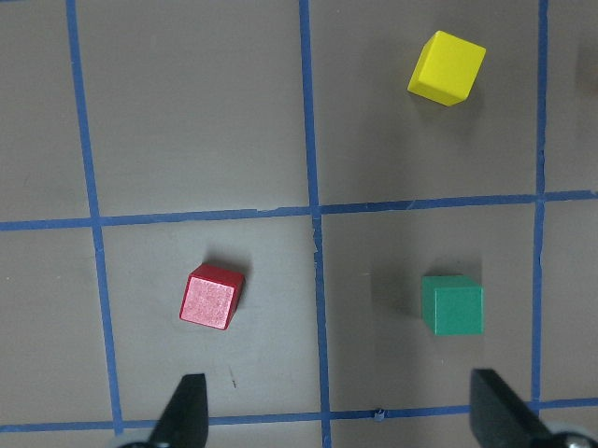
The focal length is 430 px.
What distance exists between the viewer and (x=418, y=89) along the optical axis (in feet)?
1.420

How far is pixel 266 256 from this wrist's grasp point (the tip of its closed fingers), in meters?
0.325

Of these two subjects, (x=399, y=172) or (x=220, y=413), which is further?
(x=220, y=413)

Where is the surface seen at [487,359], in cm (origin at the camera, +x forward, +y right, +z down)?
(49.2, 21.1, 15.2)

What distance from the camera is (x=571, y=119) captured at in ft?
1.495

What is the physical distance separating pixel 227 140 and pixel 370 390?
0.325 metres

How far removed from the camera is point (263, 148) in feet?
1.522

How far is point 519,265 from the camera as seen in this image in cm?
47.7

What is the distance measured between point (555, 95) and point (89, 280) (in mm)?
542

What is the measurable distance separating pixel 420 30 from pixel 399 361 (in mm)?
360

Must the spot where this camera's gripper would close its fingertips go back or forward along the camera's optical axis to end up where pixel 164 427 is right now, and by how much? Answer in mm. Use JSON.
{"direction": "back", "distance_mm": 47}

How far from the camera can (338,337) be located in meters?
0.491

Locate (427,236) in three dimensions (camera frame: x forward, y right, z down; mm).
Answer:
(474, 138, 12)

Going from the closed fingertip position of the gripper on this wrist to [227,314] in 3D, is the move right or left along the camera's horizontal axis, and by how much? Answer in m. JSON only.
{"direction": "left", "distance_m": 0.087}

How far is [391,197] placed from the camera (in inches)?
18.46

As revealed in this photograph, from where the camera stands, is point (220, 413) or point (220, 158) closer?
point (220, 158)

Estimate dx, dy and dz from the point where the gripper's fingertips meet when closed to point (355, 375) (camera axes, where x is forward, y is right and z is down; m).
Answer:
(0.336, 0.049, 0.114)

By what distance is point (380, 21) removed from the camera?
1.460 ft

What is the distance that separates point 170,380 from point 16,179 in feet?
0.920

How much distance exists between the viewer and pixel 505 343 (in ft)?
1.604

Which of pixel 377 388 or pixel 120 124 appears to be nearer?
pixel 120 124

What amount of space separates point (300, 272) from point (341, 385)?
14.2 cm

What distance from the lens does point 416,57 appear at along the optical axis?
17.70 inches

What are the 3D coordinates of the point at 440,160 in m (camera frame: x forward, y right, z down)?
(0.463, 0.148, -0.070)

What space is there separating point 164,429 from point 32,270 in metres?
0.457
